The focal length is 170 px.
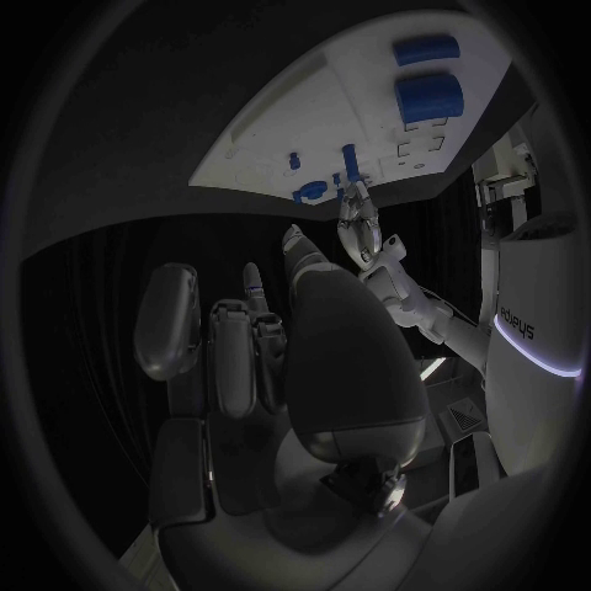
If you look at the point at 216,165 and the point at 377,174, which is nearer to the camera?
the point at 216,165

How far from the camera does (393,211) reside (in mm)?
1100

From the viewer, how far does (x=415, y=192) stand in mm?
455

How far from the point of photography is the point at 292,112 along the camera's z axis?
111mm

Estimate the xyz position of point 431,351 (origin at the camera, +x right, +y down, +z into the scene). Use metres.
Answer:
(1.343, 0.439, 1.214)

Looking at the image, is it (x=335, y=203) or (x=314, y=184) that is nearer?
(x=314, y=184)

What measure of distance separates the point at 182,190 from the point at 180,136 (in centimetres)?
11.6

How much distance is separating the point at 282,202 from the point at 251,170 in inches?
8.74

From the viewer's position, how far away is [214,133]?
0.134 meters

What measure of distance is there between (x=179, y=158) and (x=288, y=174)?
0.179 meters

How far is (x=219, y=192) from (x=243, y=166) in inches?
3.68

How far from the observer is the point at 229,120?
0.123 meters

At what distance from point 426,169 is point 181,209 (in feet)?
1.697

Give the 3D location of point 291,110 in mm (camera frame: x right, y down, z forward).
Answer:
(0, -127, 108)

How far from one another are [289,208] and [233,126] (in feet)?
1.273

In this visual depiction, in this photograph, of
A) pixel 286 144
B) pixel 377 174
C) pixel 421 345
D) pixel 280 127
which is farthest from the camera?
pixel 421 345

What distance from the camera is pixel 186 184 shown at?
0.202 meters

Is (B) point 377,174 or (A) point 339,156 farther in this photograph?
(B) point 377,174

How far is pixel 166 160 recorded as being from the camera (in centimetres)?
13.8

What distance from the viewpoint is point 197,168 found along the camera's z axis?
0.575ft

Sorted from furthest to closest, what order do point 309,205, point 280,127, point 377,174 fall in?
point 309,205 → point 377,174 → point 280,127

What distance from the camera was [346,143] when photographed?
0.548 ft

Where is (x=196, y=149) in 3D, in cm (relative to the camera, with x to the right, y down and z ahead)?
(-11.1, -13.6, 14.5)
